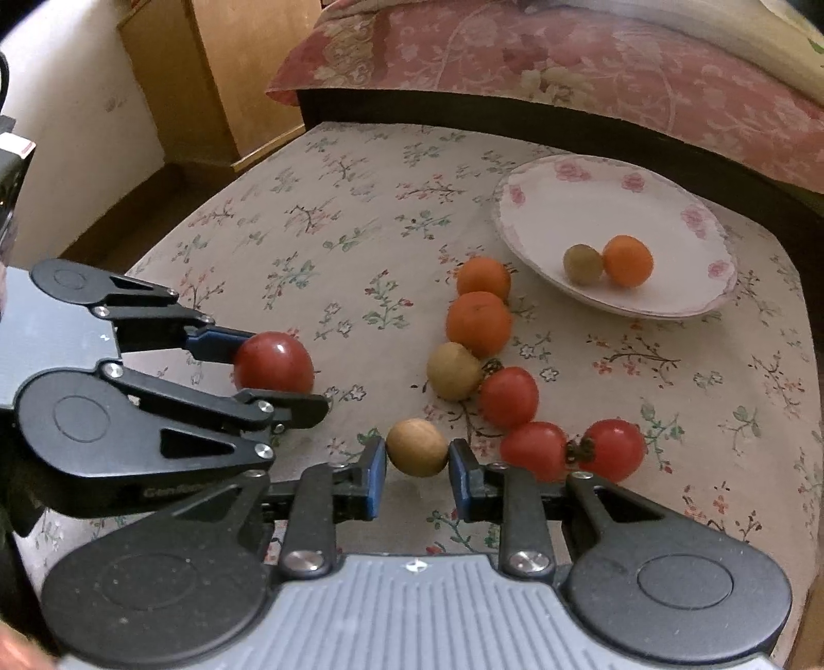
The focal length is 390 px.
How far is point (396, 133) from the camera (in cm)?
39.6
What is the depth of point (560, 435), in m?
0.16
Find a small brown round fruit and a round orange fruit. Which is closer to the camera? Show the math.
Small brown round fruit: at (416, 445), depth ≈ 14.1 cm
Round orange fruit: at (479, 319), depth ≈ 19.5 cm
Depths: 14.1 < 19.5
Closer to the camera: small brown round fruit
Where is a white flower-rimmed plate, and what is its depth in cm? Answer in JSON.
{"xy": [553, 203], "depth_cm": 27.1}
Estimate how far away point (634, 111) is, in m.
0.26
